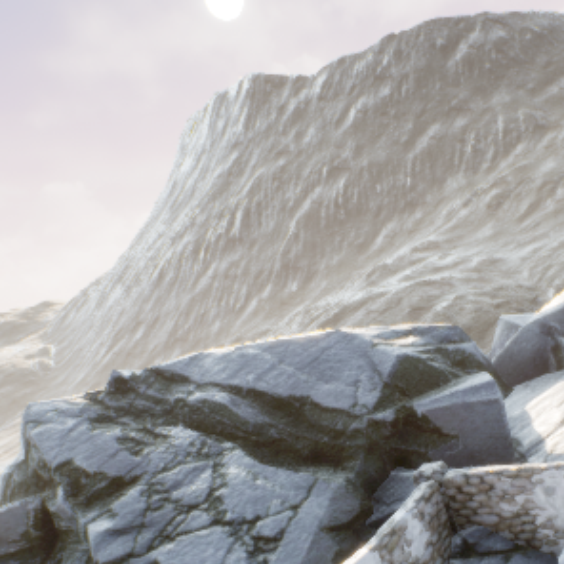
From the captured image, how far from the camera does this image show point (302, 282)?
82.1 m

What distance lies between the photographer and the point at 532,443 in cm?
1509

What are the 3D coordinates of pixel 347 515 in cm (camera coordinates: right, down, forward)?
(155, 560, 1390)

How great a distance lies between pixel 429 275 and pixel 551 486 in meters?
39.8

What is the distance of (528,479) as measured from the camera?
12072 mm

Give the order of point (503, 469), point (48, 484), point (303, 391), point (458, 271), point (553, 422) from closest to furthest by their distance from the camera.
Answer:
1. point (503, 469)
2. point (553, 422)
3. point (303, 391)
4. point (48, 484)
5. point (458, 271)

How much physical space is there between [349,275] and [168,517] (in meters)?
63.1

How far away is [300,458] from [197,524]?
3523 millimetres

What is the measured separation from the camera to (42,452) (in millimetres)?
18348

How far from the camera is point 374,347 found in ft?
60.9

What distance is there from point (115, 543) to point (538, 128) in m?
76.0

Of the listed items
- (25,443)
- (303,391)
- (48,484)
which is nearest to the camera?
(303,391)

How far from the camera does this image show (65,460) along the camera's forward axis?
17772 millimetres

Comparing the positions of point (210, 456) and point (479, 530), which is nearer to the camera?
point (479, 530)

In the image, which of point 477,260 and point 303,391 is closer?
point 303,391

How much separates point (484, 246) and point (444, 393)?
43.2 meters

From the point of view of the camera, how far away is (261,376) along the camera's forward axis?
60.7 feet

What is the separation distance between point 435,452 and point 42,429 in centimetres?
1159

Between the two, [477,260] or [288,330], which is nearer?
[477,260]

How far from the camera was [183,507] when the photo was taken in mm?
14964

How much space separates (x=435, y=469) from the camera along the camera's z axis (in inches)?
523

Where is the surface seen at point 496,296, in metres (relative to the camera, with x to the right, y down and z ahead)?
(14.10, 0.89, 38.85)

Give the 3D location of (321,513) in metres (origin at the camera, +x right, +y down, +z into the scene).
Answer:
(0.87, 5.34, 13.45)
